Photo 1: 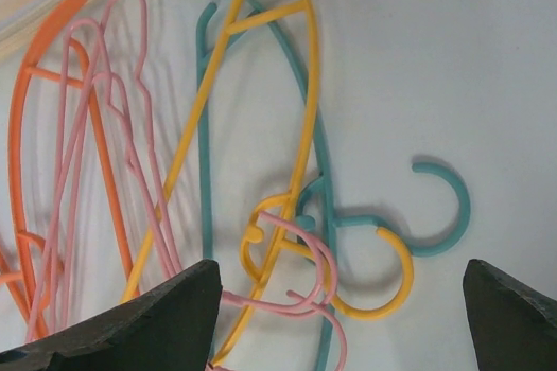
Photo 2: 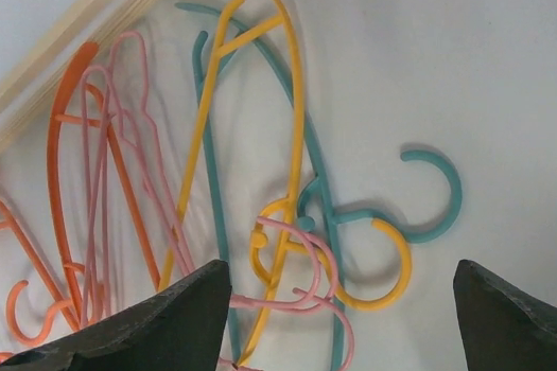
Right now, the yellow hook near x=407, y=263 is 14 centimetres from the gripper tips.
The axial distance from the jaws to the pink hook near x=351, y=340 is 4 centimetres.
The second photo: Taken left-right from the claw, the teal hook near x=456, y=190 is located 7 centimetres right.
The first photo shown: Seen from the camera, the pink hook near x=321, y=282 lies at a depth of 29 centimetres.
